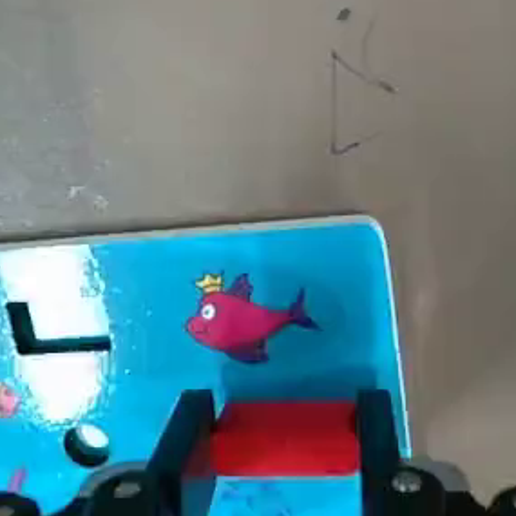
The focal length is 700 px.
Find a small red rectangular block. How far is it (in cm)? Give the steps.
Position in the image: (263, 439)
Edge pixels: (285, 402), (285, 475)
Apparent size = 475 - 402 = 73 px
True size ≈ 1.5 cm
Distance from the camera = focal length * true size / apparent size = 700 * 1.5 / 73 = 14.4 cm
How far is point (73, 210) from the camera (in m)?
0.166
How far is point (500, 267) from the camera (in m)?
0.156
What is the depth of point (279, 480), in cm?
17.0
